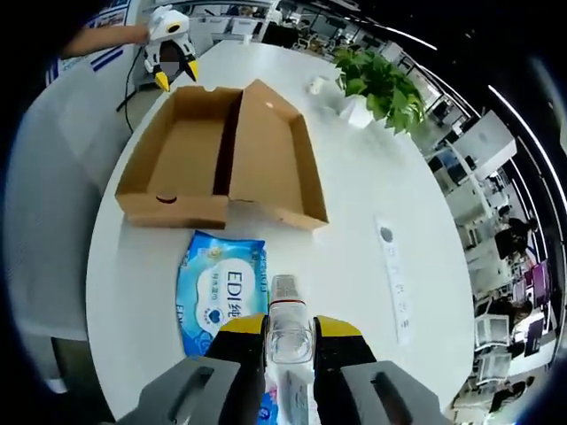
**Question:** Is the blue wipes pack at (222, 282) in front of the shoe box at (222, 150), as seen from the camera?
**Answer:** yes

**Question:** Which is closer to where the photo was taken from, point (162, 212) or the white table at (354, 240)?
**Answer:** Point (162, 212).

**Question:** Which is the closer of the two, point (299, 171) or point (353, 107)?
**Answer:** Point (299, 171), by the look of it.

**Question:** From where the camera stands, is point (206, 312) or point (361, 158) closer?
**Answer:** That's point (206, 312).

**Question:** Depth of point (434, 188) from the viewer? No need to be exact.
**Answer:** Looks like 26 in.

**Question:** Depth reading at point (384, 314)? No need to be exact.
**Answer:** I'd estimate 12 in.

**Question:** Distance between point (162, 212) and the white table at (354, 240) please
No need to be exact.
**Answer:** The distance is about 13 in.

